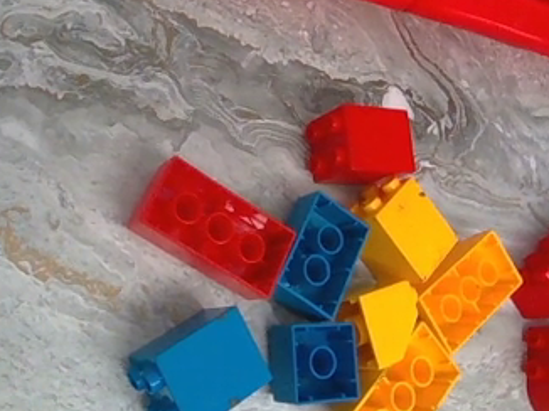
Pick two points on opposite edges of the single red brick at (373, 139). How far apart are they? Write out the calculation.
Real size: about 5.1 cm
Edge pixels: (307, 154), (411, 131)
Size in the image = sqrt((411 - 307)^2 + (154 - 131)^2) = 107 px
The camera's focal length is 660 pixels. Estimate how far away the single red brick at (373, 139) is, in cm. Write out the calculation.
Depth = focal length * real size / size in the image = 660 * 5.1 / 107 = 31.5 cm
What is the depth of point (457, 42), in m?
0.401
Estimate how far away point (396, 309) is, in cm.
29.1
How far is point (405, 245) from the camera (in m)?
0.302
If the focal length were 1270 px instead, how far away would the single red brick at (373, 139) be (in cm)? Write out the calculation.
Depth = focal length * real size / size in the image = 1270 * 5.1 / 107 = 60.5 cm
